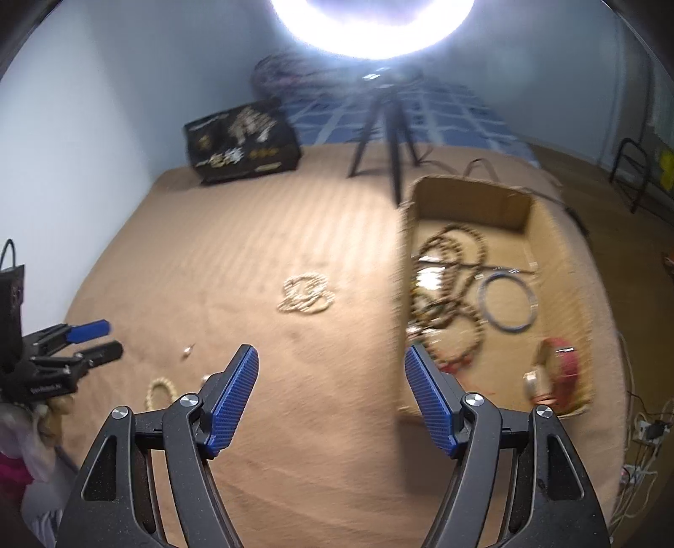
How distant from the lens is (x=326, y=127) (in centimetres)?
63.5

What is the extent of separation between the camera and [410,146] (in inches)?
15.18

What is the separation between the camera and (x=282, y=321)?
0.872 feet

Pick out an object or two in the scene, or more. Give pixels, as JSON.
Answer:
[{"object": "blue bangle", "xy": [508, 302]}, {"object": "red band", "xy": [565, 371]}, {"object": "bracelet", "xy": [160, 389]}]

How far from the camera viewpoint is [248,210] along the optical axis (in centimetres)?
40.9

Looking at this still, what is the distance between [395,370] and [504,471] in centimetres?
14.2

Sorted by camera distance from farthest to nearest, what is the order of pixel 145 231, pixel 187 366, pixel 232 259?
pixel 145 231 → pixel 232 259 → pixel 187 366

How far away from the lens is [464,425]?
6.4 centimetres

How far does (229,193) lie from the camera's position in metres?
0.461

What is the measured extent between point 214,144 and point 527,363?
0.605m

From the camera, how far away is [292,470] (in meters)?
0.172

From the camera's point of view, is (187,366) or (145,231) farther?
(145,231)

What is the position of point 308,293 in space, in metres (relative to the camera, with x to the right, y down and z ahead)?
(-0.026, 0.014, 0.282)

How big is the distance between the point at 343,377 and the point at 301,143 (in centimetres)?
56.8

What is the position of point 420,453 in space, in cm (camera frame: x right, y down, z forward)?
(7.1, 13.9, 16.6)

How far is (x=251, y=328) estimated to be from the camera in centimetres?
26.6

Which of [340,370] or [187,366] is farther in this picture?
[187,366]

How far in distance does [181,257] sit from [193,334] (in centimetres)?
15.7
